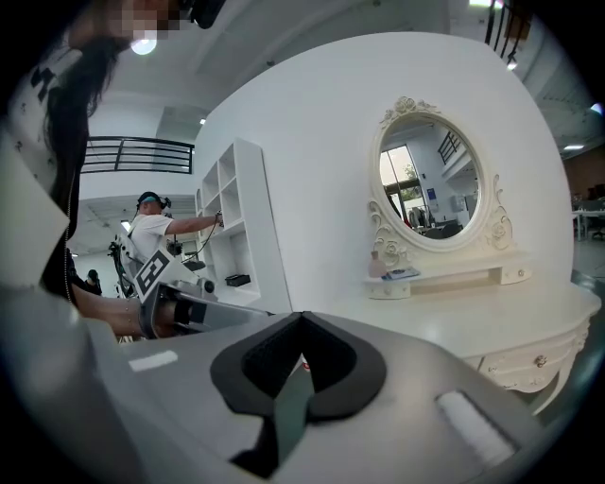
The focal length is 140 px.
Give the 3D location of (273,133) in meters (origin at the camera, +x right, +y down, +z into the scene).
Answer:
(-0.230, -0.866, 0.981)

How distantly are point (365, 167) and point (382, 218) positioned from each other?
0.905 ft

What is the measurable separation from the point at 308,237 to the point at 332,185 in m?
0.344

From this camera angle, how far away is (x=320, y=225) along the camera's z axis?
2.751ft

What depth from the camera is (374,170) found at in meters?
0.557

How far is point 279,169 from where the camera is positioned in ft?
3.227

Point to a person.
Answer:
(155,228)

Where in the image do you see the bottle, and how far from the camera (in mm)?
(376, 266), 539 mm

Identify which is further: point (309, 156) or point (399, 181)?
point (309, 156)

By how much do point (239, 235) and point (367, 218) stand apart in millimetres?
1170

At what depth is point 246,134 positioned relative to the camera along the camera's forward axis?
1.201 meters

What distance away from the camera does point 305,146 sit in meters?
0.827

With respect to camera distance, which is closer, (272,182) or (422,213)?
(422,213)

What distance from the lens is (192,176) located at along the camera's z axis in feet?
8.136

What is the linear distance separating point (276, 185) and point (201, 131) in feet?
9.556

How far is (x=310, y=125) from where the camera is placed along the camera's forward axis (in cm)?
78.0

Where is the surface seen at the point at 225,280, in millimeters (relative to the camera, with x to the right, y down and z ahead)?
(-765, 386, 1302)

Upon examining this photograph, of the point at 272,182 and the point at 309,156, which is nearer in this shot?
the point at 309,156

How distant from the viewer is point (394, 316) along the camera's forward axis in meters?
0.461
